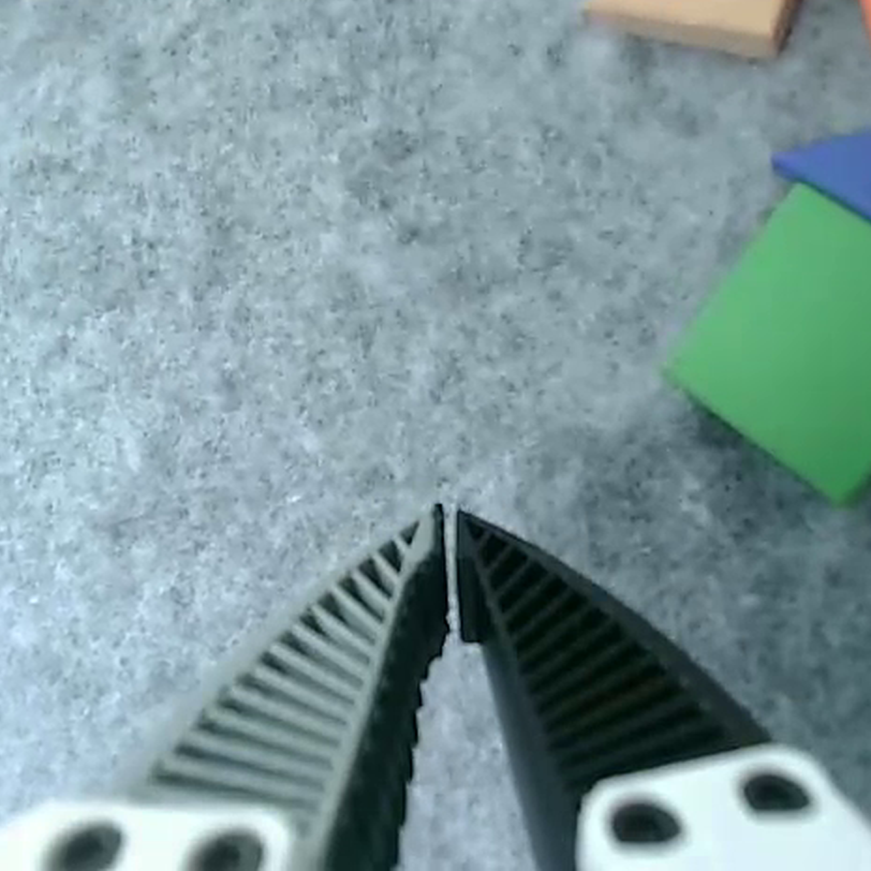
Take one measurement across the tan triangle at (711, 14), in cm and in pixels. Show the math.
True size ~ 3.5 cm
Opposite edges: (585, 14), (793, 14)
Size in the image = 793 - 585 = 208 px
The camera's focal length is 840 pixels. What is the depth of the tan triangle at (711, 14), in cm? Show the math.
Distance from the camera = focal length * true size / size in the image = 840 * 3.5 / 208 = 14.1 cm
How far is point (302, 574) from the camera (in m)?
0.165
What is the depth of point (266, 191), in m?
0.177
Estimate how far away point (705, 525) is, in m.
0.139
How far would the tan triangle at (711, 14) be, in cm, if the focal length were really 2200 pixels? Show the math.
Distance from the camera = focal length * true size / size in the image = 2200 * 3.5 / 208 = 37.0 cm
